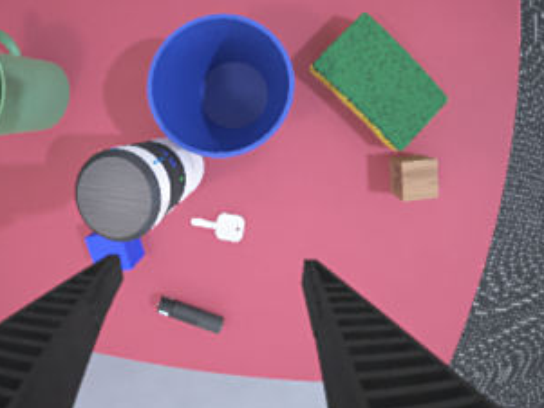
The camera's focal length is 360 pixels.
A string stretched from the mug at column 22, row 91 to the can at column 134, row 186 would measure 14.9 cm.
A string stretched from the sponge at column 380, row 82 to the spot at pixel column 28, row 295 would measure 42.7 cm.
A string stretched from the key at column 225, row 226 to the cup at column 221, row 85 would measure 12.4 cm.
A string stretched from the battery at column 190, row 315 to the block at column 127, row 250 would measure 8.8 cm.
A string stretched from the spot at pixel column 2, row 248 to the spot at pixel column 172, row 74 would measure 29.2 cm.
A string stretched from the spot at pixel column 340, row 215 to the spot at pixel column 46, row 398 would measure 28.6 cm.
